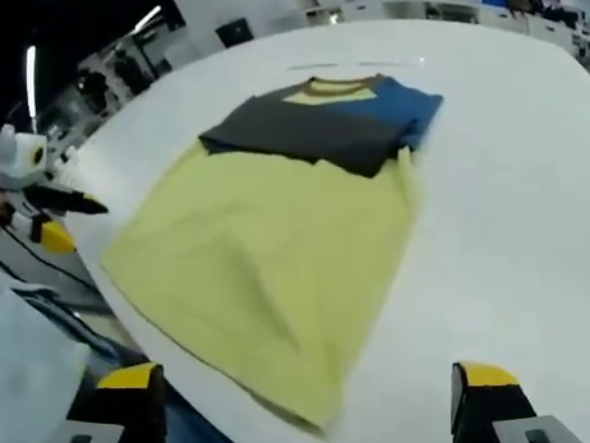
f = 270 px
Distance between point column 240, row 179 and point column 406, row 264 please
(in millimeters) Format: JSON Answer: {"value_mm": 206}
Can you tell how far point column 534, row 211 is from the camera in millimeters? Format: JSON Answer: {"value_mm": 159}
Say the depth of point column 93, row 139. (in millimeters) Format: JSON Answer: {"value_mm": 1250}
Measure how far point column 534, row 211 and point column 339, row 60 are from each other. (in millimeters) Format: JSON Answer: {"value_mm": 496}
